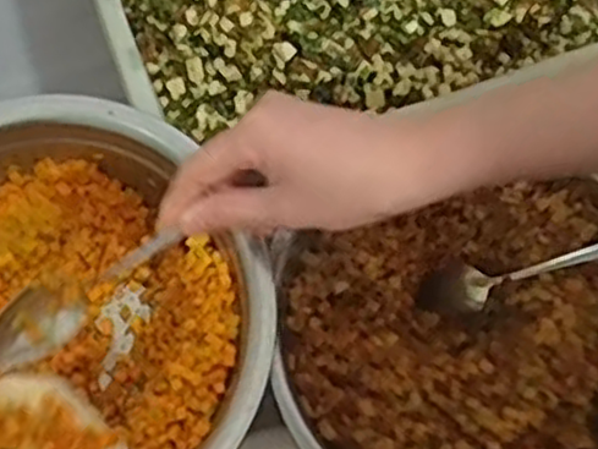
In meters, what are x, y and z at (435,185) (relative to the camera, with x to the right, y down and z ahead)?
(0.066, -0.020, 0.428)

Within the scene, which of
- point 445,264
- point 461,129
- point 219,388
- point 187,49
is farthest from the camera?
point 445,264

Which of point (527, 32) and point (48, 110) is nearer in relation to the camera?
point (48, 110)

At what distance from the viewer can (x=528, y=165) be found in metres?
0.42

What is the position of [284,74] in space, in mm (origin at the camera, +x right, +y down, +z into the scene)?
(-10, -100, 575)

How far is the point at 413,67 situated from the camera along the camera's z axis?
0.59 metres

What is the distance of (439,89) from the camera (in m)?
0.58

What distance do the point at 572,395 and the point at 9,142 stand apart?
0.41 meters

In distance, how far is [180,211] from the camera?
46.2cm

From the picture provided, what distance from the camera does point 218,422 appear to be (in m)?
0.51

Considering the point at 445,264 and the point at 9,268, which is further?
the point at 445,264

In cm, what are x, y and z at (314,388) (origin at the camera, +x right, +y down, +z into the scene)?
(1.0, 10.7, 59.4)

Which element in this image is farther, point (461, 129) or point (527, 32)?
point (527, 32)

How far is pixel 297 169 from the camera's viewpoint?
1.403 feet

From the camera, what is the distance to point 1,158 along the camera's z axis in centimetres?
56.5

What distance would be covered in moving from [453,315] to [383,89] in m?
0.18

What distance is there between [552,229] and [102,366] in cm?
32.2

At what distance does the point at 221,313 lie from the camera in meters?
0.54

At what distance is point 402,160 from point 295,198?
5.6 cm

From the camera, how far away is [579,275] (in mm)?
622

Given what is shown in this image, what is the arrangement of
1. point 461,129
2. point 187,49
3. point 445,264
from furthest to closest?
point 445,264
point 187,49
point 461,129

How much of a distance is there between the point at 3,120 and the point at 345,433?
0.29 m

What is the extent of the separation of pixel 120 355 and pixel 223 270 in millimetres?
106
